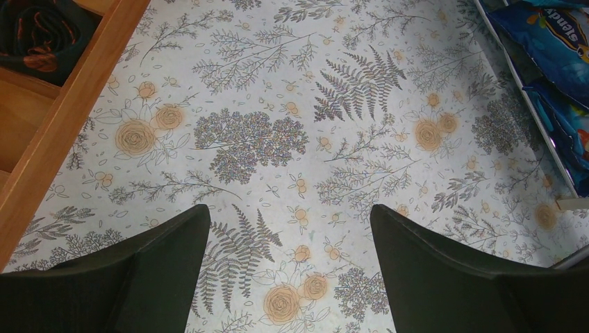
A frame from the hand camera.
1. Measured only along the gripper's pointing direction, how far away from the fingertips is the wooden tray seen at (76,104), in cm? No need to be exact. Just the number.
15
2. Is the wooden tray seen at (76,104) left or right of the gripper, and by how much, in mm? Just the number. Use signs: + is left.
206
